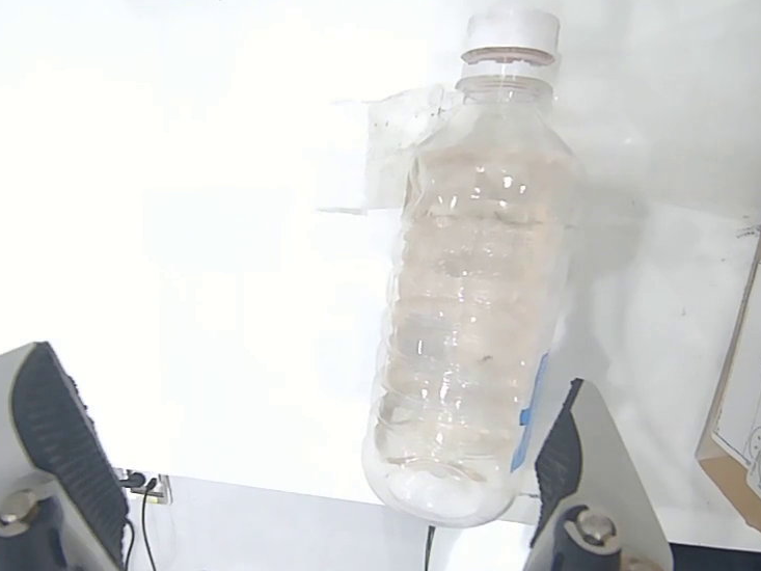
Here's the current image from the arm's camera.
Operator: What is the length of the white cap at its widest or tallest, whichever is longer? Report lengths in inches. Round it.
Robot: I'd guess 1 inch.
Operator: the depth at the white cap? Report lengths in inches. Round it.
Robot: The depth is 6 inches.
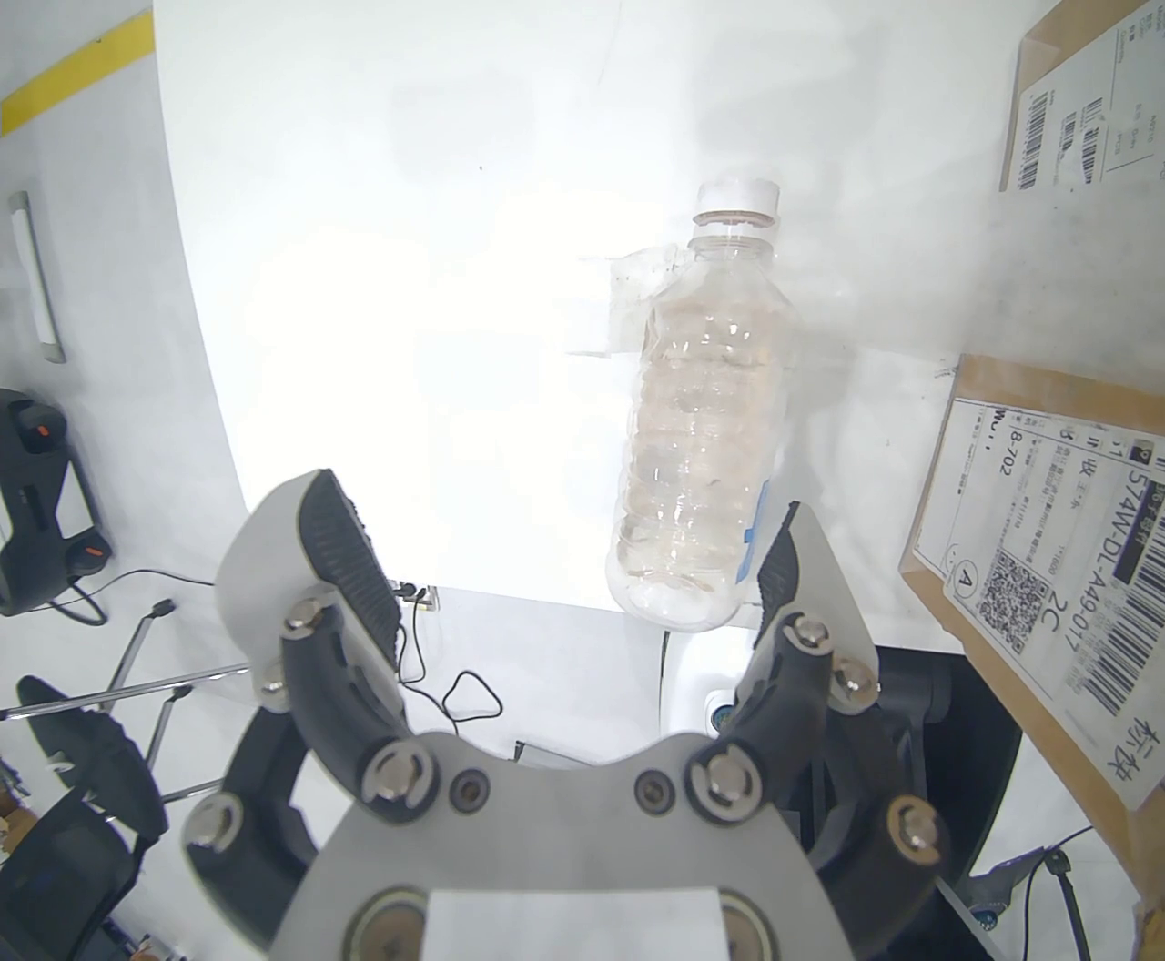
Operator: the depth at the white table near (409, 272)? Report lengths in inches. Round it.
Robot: The depth is 9 inches.
